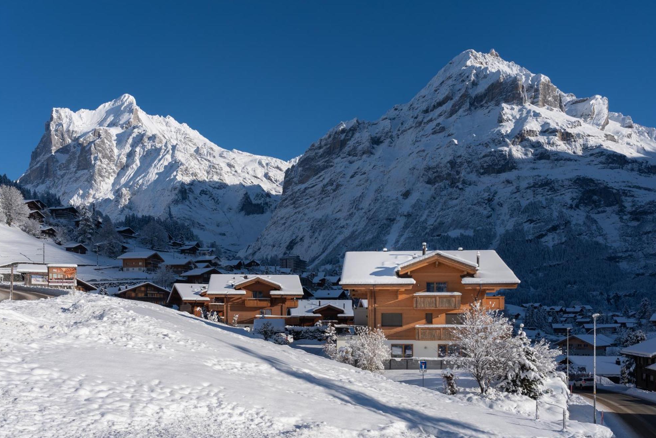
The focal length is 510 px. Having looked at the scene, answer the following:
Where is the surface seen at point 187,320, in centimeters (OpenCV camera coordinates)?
(-939, 679, 3429)

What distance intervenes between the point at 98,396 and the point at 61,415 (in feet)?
5.06

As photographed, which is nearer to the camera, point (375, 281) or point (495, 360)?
point (495, 360)

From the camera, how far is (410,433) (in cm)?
1603

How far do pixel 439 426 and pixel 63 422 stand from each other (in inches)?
468

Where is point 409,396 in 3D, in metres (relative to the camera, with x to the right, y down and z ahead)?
(3.52, 7.71, 22.23)

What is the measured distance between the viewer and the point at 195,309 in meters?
74.3

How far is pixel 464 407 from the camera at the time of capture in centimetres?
2255

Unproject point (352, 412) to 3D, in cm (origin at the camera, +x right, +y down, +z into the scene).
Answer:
(80, 638, 1693)

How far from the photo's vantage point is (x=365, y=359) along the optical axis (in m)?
32.8

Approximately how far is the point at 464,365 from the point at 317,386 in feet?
39.8

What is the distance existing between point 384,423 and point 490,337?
14212mm

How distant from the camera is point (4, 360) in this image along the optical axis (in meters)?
14.6

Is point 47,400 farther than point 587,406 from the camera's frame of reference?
No

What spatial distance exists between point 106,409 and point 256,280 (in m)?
55.8

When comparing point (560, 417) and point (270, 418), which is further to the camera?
point (560, 417)

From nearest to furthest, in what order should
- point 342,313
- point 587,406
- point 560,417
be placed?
1. point 560,417
2. point 587,406
3. point 342,313

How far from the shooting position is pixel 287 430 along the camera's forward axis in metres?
14.0

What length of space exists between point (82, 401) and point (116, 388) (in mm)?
1280

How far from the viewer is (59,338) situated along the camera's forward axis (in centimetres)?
1849

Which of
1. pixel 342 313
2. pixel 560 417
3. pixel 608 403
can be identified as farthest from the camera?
pixel 342 313

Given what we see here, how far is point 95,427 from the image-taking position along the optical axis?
11.8m

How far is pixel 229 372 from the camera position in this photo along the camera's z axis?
18768 millimetres
